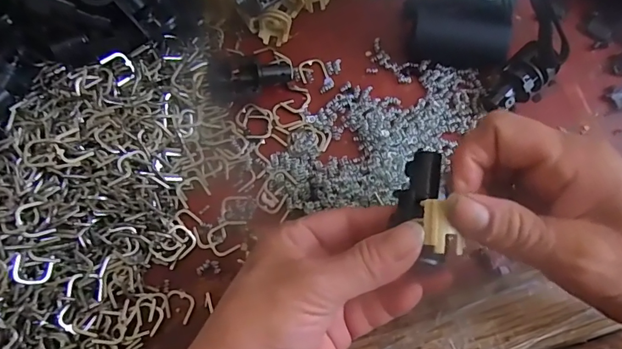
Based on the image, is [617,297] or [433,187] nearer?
[617,297]

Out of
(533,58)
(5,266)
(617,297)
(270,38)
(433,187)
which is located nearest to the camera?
(617,297)

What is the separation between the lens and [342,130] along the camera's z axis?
29.0 centimetres

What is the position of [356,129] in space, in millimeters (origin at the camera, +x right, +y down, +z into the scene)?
(30, -30, 289)

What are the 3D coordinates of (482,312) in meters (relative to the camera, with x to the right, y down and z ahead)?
(0.095, 0.076, 0.243)

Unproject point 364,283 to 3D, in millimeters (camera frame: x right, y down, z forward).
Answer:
(21, 44, 178)

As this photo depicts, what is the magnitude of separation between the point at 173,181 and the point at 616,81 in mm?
301

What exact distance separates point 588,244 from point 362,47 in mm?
201

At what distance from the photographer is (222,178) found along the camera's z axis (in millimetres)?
285

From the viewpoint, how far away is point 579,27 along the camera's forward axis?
0.31 metres

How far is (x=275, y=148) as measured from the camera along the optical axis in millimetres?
290

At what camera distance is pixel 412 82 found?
0.30 meters

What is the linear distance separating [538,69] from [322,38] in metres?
0.14

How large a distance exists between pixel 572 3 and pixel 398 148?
0.17m

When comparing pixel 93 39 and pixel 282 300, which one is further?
pixel 93 39

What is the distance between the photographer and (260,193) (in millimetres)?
278

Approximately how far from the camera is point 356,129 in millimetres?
289

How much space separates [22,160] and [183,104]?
3.84 inches

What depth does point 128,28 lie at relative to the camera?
0.28 meters

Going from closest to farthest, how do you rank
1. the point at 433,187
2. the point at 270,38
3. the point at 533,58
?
1. the point at 433,187
2. the point at 533,58
3. the point at 270,38

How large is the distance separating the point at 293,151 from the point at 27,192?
0.501 feet

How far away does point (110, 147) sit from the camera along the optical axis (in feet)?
0.87
